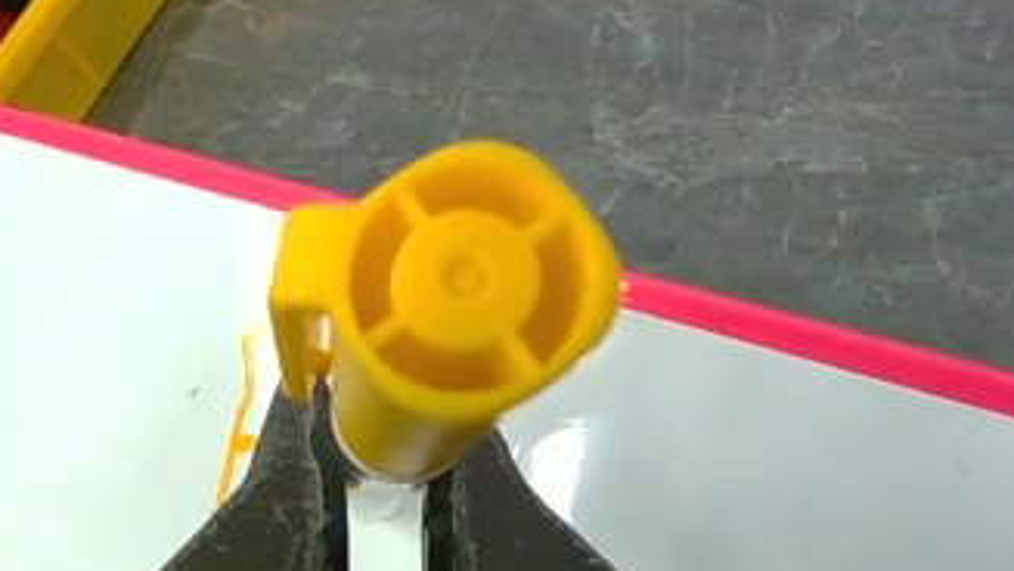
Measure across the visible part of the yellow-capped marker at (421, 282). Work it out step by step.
Physical span ≈ 1.4 cm
Edges: (357, 203), (520, 403)
Span in pixels = √((520 − 357)² + (403 − 203)²) = 258 px
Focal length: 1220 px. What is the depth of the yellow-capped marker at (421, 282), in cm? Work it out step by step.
Depth = focal length × physical span / span in pixels = 1220 × 1.4 / 258 = 6.6 cm
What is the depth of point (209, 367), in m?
0.231
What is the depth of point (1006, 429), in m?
0.164
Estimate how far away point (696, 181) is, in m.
0.418
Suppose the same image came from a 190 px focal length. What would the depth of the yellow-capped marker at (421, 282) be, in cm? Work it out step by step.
Depth = focal length × physical span / span in pixels = 190 × 1.4 / 258 = 1.0 cm
